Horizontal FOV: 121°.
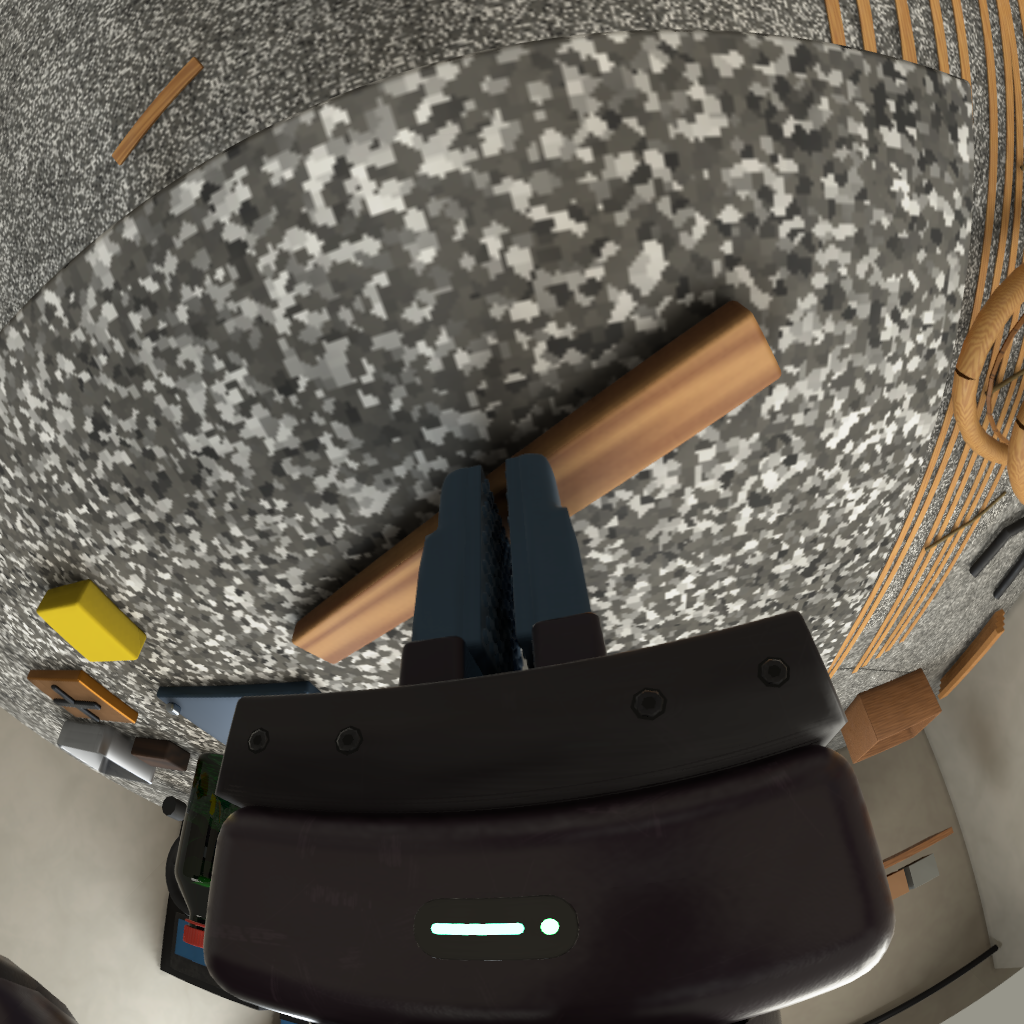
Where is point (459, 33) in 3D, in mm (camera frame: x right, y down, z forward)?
(-85, -777, 509)

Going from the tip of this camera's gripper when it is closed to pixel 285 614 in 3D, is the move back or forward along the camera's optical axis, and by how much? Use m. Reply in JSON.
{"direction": "forward", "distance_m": 0.046}

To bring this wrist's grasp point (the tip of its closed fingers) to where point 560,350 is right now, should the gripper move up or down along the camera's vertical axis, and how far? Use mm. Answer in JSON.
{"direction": "up", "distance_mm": 40}

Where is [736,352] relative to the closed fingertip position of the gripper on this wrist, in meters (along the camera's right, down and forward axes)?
(0.053, -0.038, -0.030)

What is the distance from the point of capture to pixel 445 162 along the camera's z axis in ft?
0.267

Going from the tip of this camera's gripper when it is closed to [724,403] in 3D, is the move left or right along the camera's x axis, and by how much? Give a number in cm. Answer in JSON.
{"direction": "right", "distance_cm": 5.3}

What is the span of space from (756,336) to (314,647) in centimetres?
18.1

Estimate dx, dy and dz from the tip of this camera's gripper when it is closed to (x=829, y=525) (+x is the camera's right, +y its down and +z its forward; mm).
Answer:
(122, 4, 27)

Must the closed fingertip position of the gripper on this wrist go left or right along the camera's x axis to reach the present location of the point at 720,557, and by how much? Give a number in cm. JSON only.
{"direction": "right", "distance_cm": 7.7}

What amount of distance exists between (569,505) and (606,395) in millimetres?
32

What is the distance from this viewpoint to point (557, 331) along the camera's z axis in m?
0.109

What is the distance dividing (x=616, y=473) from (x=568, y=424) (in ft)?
0.060

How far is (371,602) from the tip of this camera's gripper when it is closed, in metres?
0.060

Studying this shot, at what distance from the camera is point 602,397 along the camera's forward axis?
11.7 centimetres

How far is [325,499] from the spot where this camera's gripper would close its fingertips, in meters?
0.057

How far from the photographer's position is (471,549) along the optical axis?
3.85 inches

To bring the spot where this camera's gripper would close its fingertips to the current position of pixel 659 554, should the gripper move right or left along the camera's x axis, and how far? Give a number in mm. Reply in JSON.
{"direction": "right", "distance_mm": 51}

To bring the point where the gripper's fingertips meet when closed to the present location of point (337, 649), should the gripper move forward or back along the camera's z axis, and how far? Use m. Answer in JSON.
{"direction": "forward", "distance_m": 0.044}

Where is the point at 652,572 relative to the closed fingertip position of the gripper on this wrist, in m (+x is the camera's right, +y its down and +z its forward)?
(0.051, 0.021, 0.037)

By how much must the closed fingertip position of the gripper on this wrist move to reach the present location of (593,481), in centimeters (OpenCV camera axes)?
(2.2, -0.9, -0.6)
